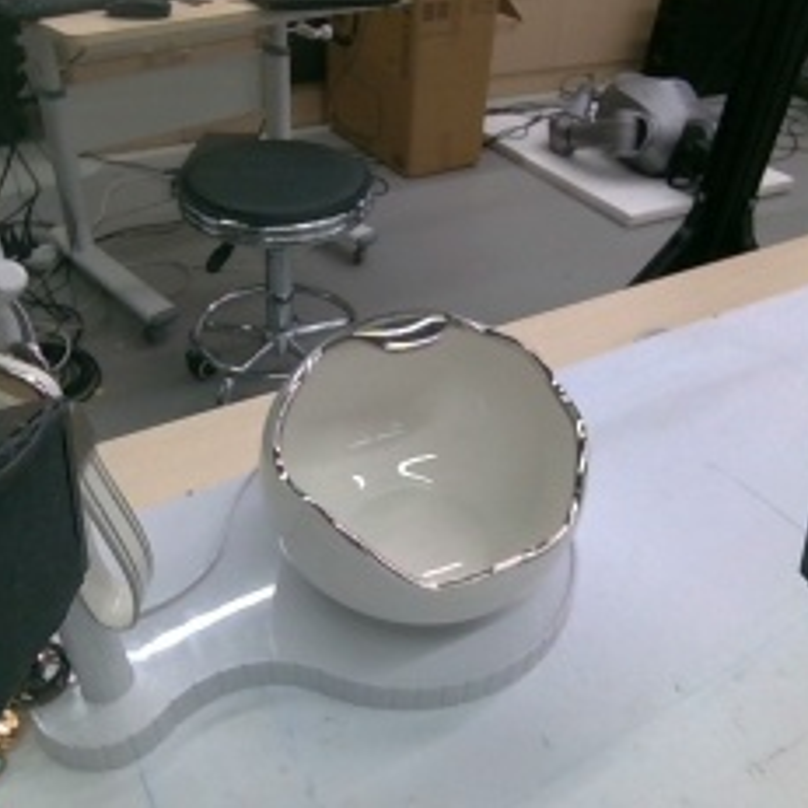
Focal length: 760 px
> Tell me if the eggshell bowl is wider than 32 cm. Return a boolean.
false
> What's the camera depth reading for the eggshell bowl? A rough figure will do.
37 cm
